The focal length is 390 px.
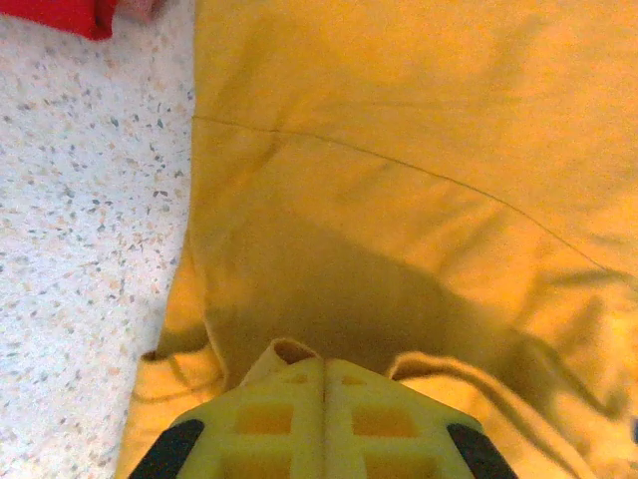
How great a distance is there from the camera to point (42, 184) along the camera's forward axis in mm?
147

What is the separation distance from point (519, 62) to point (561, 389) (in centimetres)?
11.9

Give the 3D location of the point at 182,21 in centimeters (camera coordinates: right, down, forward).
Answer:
(-5.1, -8.1, 14.3)

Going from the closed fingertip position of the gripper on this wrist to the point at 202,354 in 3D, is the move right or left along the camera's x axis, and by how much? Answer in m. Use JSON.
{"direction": "left", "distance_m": 0.043}

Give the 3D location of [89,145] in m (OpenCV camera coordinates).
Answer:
(-0.087, -0.036, 0.146)

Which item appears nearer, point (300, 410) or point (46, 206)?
point (300, 410)

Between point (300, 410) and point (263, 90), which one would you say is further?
point (263, 90)

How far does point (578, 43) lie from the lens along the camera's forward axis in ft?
0.460

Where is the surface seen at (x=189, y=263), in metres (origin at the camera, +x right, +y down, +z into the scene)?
(-0.048, 0.009, 0.144)

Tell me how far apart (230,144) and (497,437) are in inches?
5.47

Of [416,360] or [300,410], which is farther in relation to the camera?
[416,360]

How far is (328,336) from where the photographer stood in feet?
0.463

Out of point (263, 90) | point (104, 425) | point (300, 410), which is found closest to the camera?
point (300, 410)

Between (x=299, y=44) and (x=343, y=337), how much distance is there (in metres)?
0.104

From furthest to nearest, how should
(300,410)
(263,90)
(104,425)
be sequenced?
(104,425), (263,90), (300,410)

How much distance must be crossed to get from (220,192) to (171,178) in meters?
0.025

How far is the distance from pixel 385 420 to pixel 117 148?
0.135m

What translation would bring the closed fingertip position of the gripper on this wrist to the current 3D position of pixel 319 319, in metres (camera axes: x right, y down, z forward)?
(-0.001, -0.005, 0.048)

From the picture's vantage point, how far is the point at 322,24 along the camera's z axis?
131 mm

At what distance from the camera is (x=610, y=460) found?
5.48 inches

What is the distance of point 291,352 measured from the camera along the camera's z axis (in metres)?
0.115

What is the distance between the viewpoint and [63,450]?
15.6 cm

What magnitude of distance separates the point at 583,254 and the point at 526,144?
4.6 cm

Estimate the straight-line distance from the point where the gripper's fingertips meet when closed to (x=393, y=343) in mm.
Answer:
54

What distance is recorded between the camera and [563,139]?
14.1 centimetres

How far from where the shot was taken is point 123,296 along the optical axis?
0.496ft

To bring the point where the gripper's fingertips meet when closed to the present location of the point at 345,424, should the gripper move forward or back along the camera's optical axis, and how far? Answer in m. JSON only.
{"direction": "back", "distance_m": 0.030}
